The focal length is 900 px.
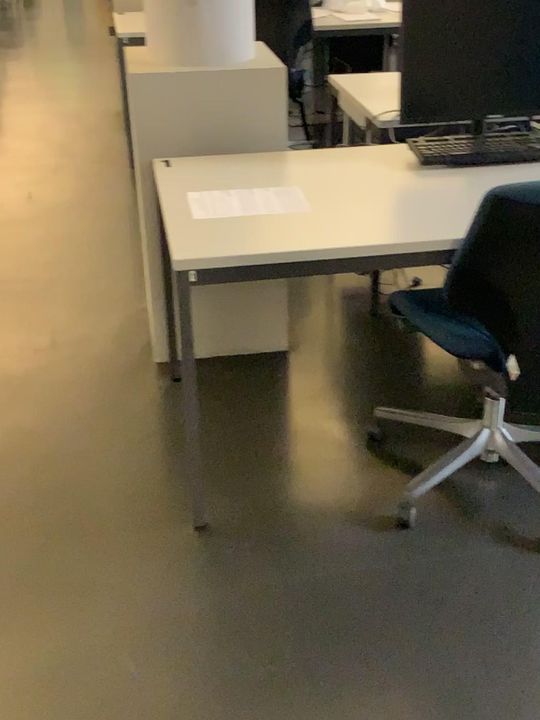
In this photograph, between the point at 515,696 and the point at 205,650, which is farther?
the point at 205,650

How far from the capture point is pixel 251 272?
1.93 meters

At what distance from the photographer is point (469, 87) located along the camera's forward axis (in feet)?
8.10

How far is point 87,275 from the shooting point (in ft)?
12.1

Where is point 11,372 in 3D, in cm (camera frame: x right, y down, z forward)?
(-86, 4, 299)

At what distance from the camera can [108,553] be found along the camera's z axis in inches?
86.2

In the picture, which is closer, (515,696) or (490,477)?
(515,696)

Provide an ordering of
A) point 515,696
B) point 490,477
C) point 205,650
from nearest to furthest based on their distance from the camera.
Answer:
point 515,696 < point 205,650 < point 490,477

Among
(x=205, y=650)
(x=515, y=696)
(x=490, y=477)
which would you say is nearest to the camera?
(x=515, y=696)

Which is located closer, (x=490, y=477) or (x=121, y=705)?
(x=121, y=705)

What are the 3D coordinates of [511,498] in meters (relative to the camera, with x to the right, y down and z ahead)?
(0.63, 0.36, 2.35)

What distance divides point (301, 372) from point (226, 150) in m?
0.76

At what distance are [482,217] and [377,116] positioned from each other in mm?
1505

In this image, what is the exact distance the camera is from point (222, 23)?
8.63 ft

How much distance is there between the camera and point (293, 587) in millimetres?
2076

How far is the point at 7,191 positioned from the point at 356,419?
2.77 meters

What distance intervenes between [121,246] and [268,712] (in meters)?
2.56

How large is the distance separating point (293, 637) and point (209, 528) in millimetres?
423

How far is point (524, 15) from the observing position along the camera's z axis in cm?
243

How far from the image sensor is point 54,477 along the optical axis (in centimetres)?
247

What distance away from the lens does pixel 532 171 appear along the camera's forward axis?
7.92 feet

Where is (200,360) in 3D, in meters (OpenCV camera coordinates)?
(-0.23, 0.00, 2.97)

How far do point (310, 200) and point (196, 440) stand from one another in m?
0.78
